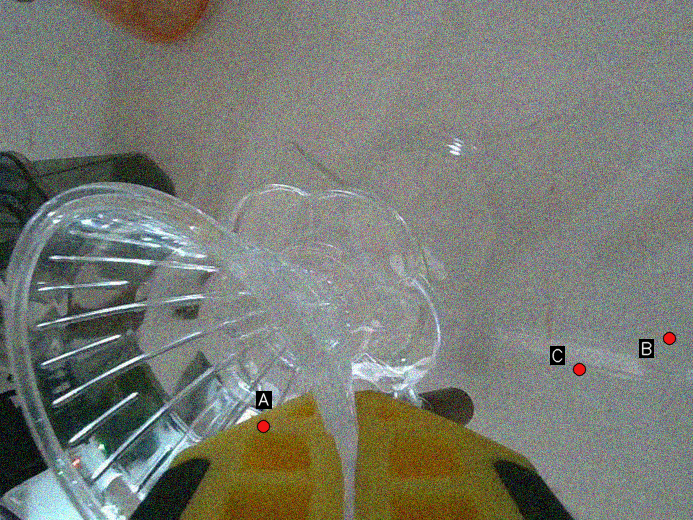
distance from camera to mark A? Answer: I'd say 7.3 centimetres.
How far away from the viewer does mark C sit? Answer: Roughly 23.2 centimetres.
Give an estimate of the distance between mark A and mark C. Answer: I get 21.6 centimetres.
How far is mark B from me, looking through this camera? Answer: Maybe 20.9 centimetres.
